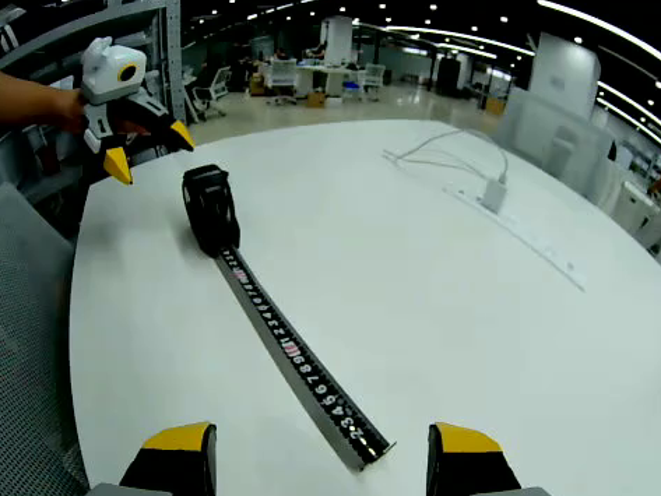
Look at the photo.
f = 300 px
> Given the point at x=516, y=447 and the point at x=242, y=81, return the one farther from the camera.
point at x=242, y=81
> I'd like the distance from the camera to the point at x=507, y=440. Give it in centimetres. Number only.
16
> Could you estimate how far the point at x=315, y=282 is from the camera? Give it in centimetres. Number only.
27
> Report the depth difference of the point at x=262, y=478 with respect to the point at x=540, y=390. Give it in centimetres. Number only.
-5
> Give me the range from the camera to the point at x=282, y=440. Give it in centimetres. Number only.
16
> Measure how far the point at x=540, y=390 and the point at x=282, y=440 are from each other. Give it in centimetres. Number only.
21
